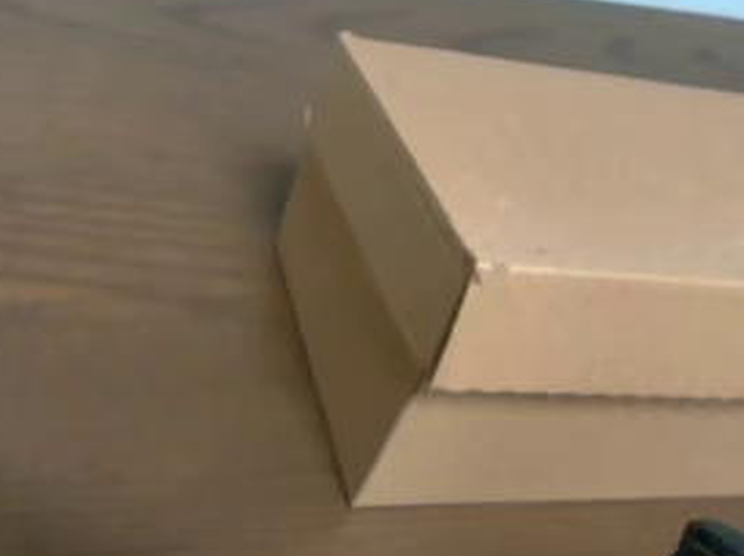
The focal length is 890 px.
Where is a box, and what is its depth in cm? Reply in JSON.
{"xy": [628, 306], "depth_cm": 23.4}
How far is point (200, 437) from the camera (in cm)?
29.6
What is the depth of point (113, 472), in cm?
27.8
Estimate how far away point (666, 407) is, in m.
0.28
